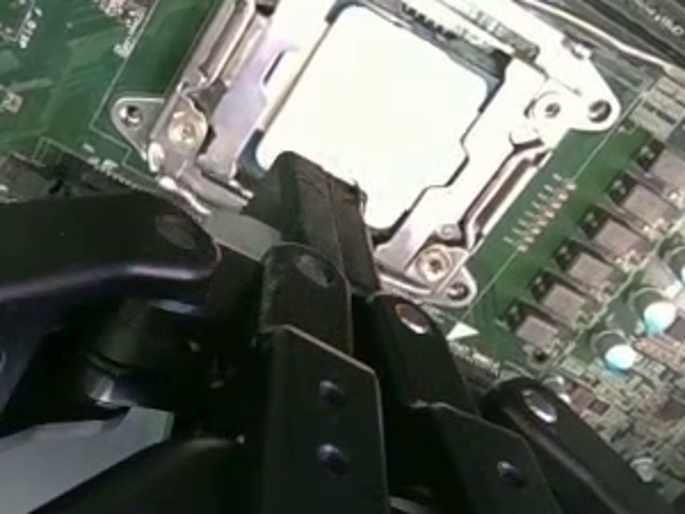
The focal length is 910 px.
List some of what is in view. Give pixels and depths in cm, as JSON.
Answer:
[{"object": "cpu", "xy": [398, 101], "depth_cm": 20.8}, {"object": "socket", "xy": [204, 110], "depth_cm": 20.7}]

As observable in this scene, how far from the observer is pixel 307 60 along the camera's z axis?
0.664 ft

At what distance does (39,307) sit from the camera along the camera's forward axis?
90 millimetres

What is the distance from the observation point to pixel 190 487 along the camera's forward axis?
0.081 meters

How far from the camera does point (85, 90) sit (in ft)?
0.681

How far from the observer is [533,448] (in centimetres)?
11.3

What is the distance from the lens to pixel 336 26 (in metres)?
0.199

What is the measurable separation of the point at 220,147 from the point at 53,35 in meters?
0.046

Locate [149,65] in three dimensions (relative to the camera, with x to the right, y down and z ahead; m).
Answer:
(-0.045, -0.045, 0.207)

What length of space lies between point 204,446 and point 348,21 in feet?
0.436

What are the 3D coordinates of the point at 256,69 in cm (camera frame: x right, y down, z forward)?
(-2.0, -4.2, 20.2)

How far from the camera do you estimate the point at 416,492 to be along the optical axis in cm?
9.9

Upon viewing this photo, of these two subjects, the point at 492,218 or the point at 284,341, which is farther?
the point at 492,218

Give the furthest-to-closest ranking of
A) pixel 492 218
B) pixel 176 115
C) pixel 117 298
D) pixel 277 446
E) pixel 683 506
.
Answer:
pixel 683 506
pixel 492 218
pixel 176 115
pixel 117 298
pixel 277 446

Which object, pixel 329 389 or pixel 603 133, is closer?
pixel 329 389

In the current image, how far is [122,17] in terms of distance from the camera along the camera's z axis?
201 mm

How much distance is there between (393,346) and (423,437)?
1.8cm

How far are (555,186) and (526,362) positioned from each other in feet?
0.172
